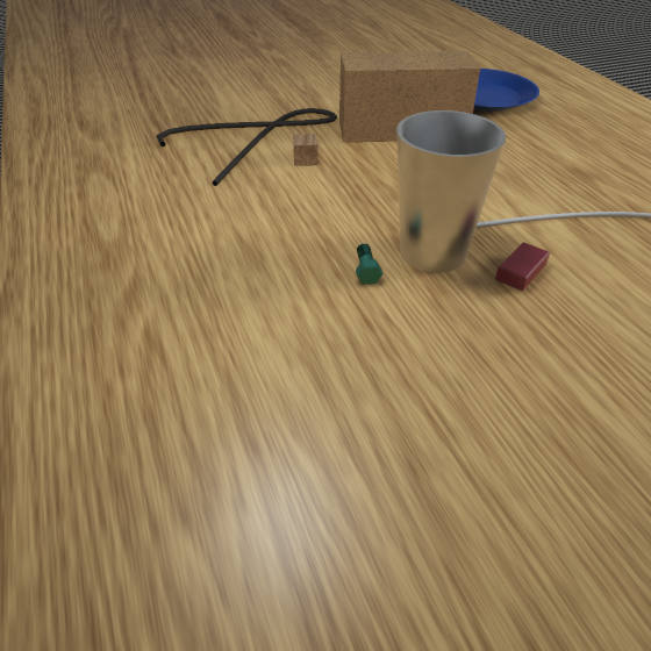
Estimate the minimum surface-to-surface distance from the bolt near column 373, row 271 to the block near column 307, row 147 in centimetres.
17

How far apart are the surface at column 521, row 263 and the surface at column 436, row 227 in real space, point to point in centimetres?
8

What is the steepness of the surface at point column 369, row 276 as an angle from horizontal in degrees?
90

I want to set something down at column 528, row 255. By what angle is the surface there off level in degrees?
0

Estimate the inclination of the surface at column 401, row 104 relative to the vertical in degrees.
0

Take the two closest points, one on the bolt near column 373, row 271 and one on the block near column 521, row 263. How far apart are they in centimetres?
9

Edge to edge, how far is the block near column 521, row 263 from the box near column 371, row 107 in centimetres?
23

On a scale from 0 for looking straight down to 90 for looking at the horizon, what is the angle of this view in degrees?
48

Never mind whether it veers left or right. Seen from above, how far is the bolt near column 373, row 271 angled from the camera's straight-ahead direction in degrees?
6

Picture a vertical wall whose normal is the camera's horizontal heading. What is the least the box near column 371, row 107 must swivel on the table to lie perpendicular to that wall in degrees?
86

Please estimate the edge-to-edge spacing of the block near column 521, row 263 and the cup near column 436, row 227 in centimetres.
3

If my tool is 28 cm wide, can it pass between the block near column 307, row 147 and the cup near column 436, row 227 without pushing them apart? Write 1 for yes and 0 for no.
0

